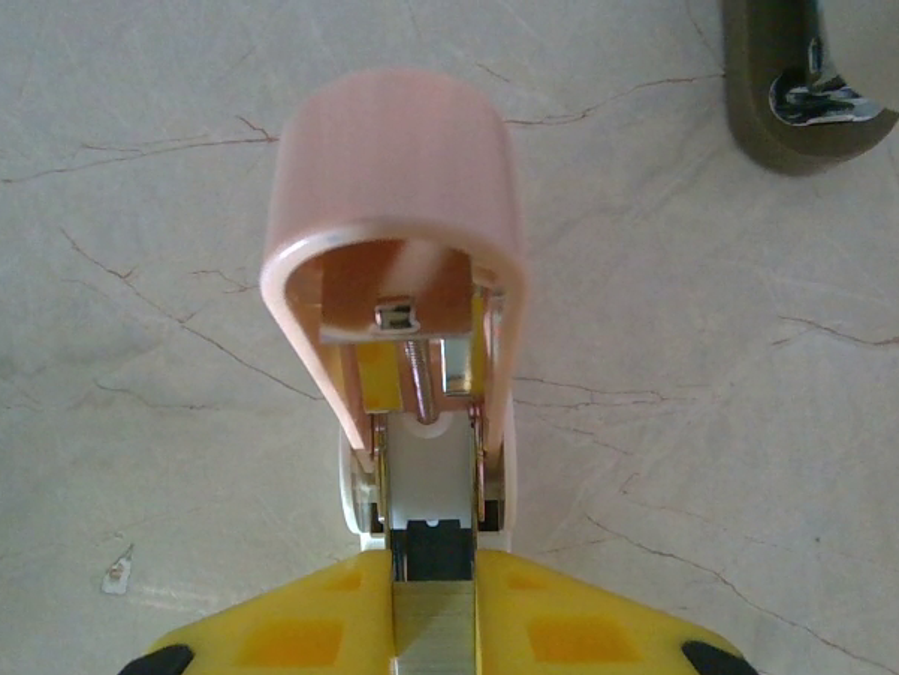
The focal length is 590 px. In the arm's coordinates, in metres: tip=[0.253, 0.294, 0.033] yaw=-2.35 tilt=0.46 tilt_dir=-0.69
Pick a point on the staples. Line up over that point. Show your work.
Staples: pixel (434, 659)
Where the gripper would land: (431, 582)
Gap right in the image ~ 0.001 m
Gap up in the image ~ -0.013 m
Image right, in the arm's axes = (cos(yaw), sin(yaw)) = (cos(-2.35), sin(-2.35)) = (-0.703, -0.711)
Image up, in the arm's axes = (-sin(yaw), cos(yaw)) = (0.711, -0.703)
Move = gap right * image right + gap up * image up = 0.001 * (-0.703, -0.711) + (-0.013) * (0.711, -0.703) = (-0.010, 0.008) m
Goal = tip + move = (0.253, 0.294) + (-0.010, 0.008) = (0.243, 0.302) m
Length of the move = sqrt((-0.010)**2 + 0.008**2) = 0.013 m
Lined up before the move (within 0.02 m)? 0.013 < 0.02, so yes
